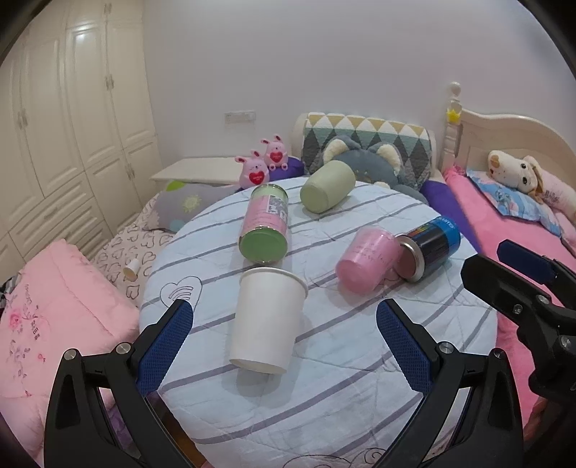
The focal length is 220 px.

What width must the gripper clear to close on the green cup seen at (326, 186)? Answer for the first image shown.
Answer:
0.072 m
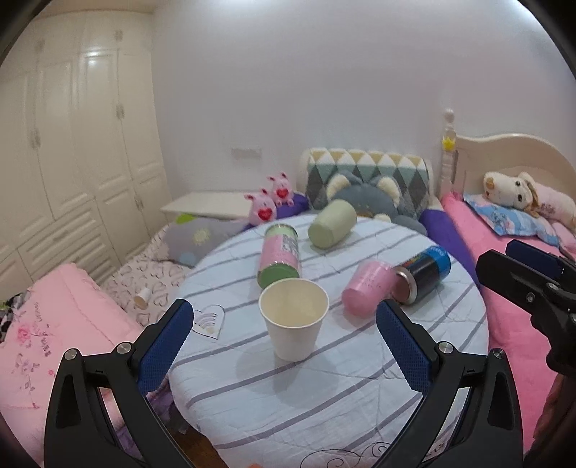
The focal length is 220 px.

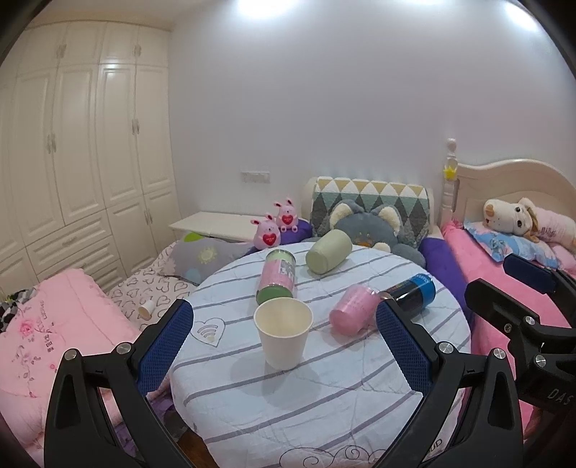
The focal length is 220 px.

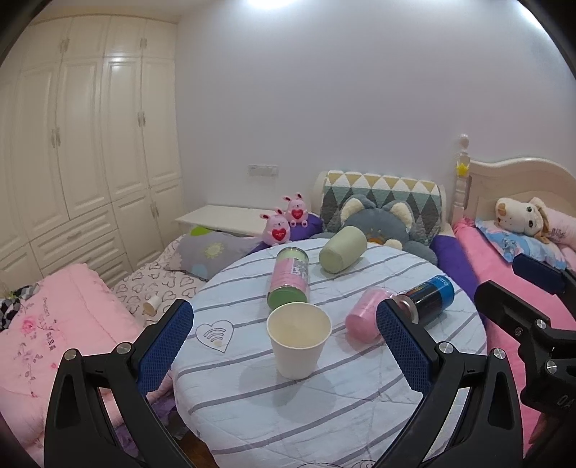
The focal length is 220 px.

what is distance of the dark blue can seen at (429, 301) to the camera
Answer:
0.277 m
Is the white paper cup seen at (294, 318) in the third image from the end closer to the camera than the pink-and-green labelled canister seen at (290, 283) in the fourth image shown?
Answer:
yes
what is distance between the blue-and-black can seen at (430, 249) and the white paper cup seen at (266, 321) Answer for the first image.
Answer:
0.214 m
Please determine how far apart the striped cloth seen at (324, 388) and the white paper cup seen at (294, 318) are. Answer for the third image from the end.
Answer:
0.093 m
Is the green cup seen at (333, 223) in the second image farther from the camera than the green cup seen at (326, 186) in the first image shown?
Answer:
yes
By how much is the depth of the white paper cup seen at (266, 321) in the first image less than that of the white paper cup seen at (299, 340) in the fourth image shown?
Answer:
0.071 m
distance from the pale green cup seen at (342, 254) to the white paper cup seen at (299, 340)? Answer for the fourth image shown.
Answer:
0.240 m
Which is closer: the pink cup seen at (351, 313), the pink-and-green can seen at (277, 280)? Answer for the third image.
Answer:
the pink cup
